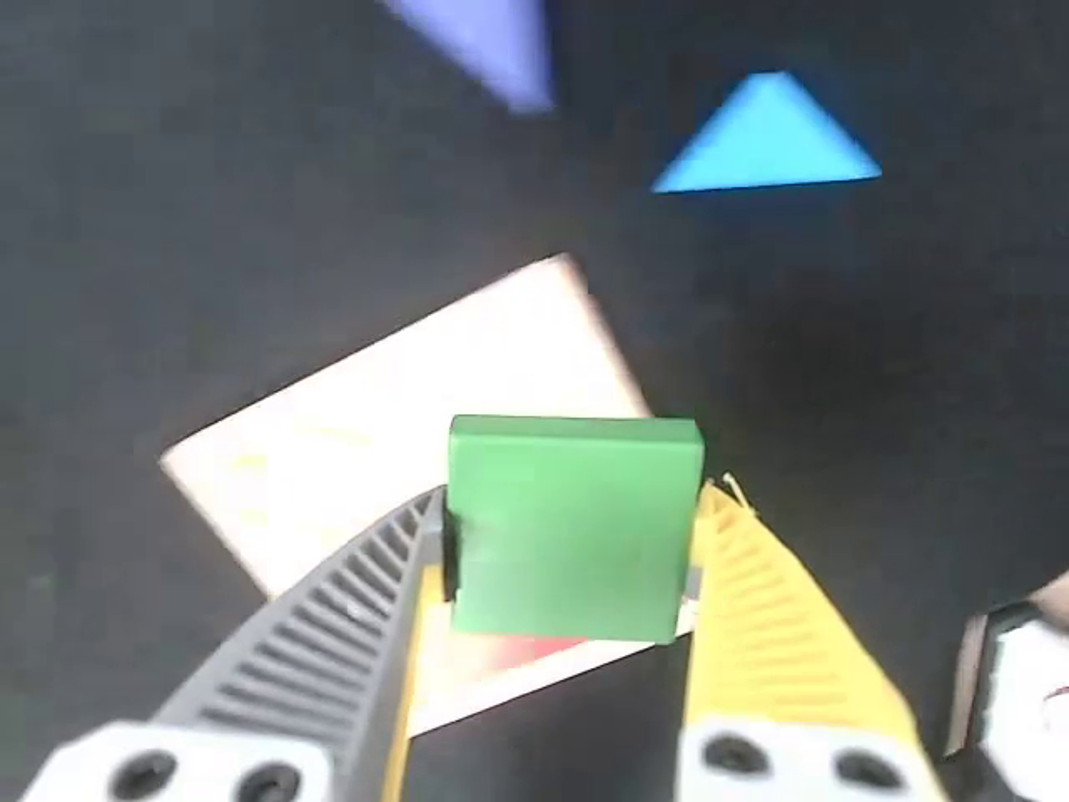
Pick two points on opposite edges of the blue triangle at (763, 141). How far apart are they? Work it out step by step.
Actual size ~ 2.5 cm
Edge pixels: (759, 73), (766, 183)
Size in the image = sqrt((766 - 759)**2 + (183 - 73)**2) = 110 px
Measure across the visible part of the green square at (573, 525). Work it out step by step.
Actual size ~ 3.7 cm
Edge pixels: (453, 519), (690, 532)
Size in the image = sqrt((690 - 453)**2 + (532 - 519)**2) = 237 px
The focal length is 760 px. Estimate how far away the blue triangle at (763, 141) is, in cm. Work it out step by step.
Depth = focal length * actual size / size in the image = 760 * 2.5 / 110 = 17.3 cm
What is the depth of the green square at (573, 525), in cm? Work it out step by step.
Depth = focal length * actual size / size in the image = 760 * 3.7 / 237 = 11.9 cm
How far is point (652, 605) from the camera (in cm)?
12.1
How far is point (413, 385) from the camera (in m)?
0.21
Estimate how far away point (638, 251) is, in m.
0.19
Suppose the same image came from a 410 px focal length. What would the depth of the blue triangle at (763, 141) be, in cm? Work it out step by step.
Depth = focal length * actual size / size in the image = 410 * 2.5 / 110 = 9.3 cm
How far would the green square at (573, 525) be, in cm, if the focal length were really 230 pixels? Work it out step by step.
Depth = focal length * actual size / size in the image = 230 * 3.7 / 237 = 3.6 cm
